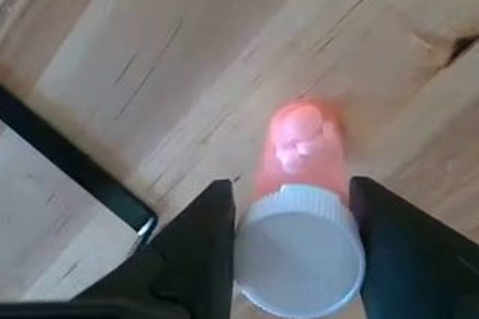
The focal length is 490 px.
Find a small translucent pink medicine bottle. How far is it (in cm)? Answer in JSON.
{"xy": [301, 263], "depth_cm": 8.5}
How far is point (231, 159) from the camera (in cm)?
16.2
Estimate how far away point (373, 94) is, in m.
0.145
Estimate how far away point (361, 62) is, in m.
0.142
